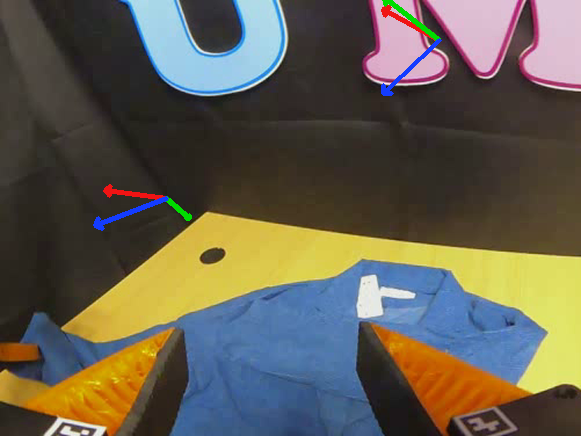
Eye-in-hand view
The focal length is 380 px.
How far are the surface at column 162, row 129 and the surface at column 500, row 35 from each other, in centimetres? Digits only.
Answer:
64
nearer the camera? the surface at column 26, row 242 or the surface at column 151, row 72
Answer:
surface at column 151, row 72
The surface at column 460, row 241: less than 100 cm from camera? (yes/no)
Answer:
Yes.
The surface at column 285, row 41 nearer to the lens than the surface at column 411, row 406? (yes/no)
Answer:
No.
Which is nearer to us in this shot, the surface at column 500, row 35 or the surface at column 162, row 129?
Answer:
surface at column 500, row 35
